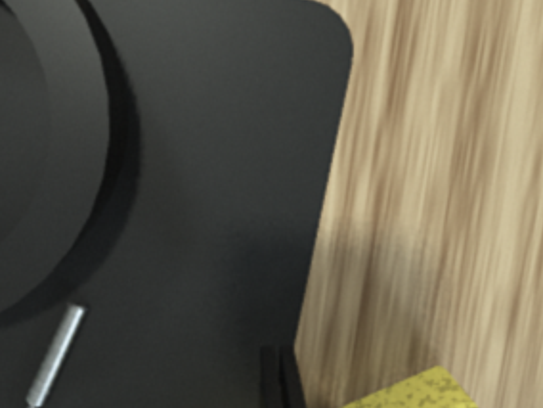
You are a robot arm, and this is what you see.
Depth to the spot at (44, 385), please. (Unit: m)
0.136 m
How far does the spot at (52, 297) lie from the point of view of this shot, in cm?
13.6 cm
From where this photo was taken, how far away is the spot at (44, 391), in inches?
5.4 in
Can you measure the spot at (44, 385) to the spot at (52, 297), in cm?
2.3 cm
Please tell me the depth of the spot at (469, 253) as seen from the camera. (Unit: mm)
147 mm
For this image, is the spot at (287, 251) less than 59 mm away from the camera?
No
